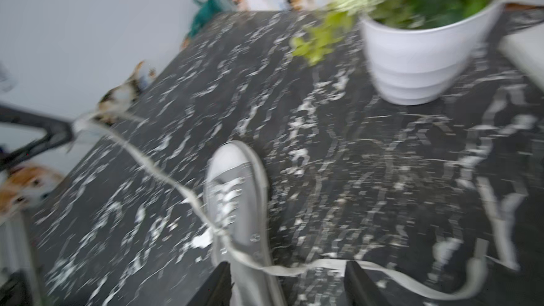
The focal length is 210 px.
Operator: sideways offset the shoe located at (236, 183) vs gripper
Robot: 2.9 inches left
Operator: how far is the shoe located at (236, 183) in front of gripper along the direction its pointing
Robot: 6.5 inches
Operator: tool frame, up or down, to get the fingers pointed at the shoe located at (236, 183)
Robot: down
